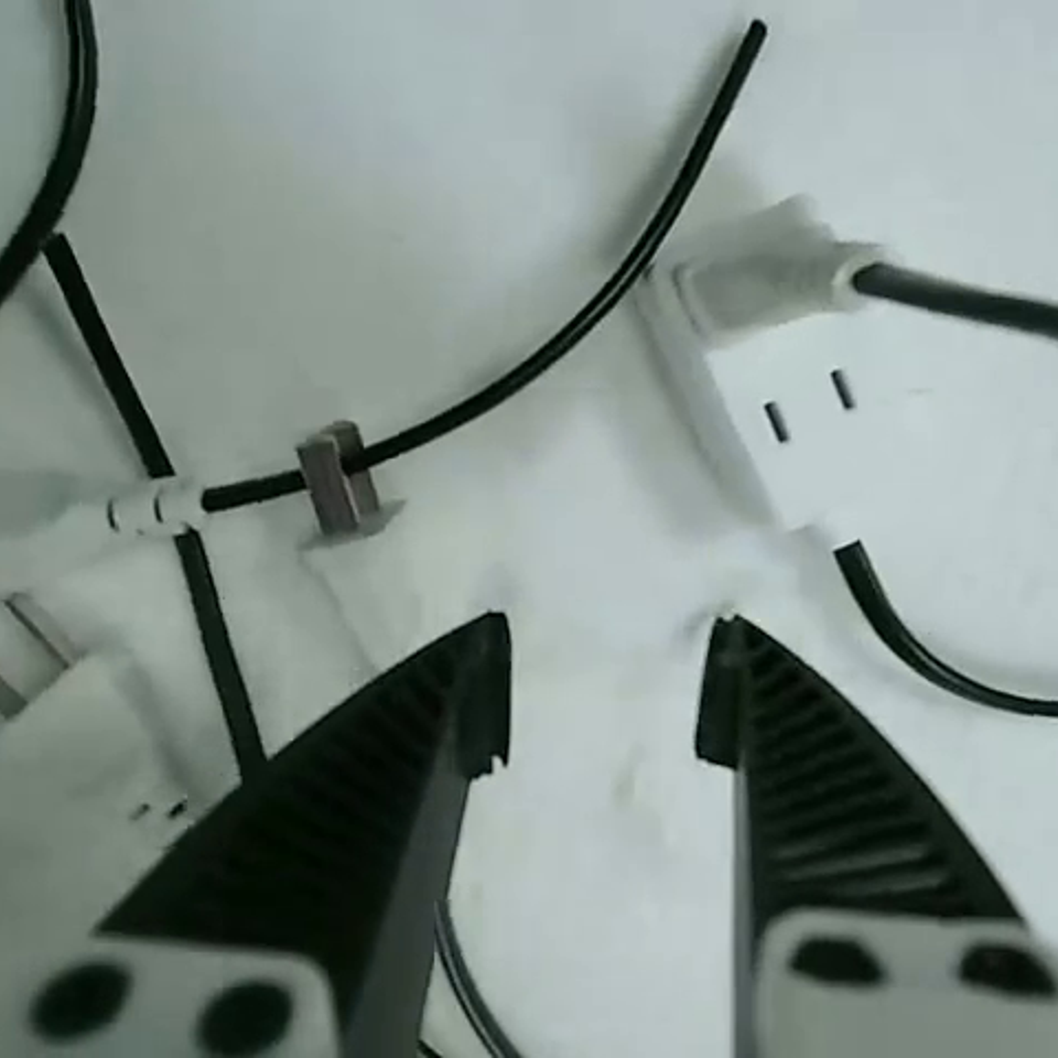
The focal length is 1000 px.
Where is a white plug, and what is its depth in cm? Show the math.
Position in the image: (774, 413)
Edges: (733, 495), (768, 211)
Apparent size = √((768 − 733)² + (495 − 211)²) = 286 px
Real size ≈ 4.9 cm
Depth = focal length × real size / apparent size = 1000 × 4.9 / 286 = 17.1 cm
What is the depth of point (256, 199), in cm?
16.7
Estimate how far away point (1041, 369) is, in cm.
18.3
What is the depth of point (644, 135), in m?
0.17
